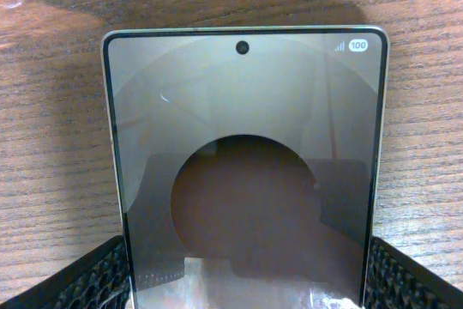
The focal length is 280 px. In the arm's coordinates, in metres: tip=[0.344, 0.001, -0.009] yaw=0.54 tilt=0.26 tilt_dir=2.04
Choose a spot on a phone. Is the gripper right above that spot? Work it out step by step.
Phone: pixel (246, 106)
Spot straight below the gripper: (244, 253)
Gap right in the picture: about 0.000 m
Gap up in the picture: about 0.050 m
Picture right, in the arm's axes = (cos(yaw), sin(yaw)) = (cos(0.54), sin(0.54)) = (0.858, 0.514)
Picture up, in the arm's axes = (-sin(yaw), cos(yaw)) = (-0.514, 0.858)
Move = gap right * picture right + gap up * picture up = 0.000 * (0.858, 0.514) + 0.050 * (-0.514, 0.858) = (-0.026, 0.043) m
Target = tip + move = (0.344, 0.001) + (-0.026, 0.043) = (0.318, 0.044) m
Length of the move = sqrt((-0.026)^2 + 0.043^2) = 0.050 m
Lined up (within 0.02 m)? 0.050 >= 0.02, so no
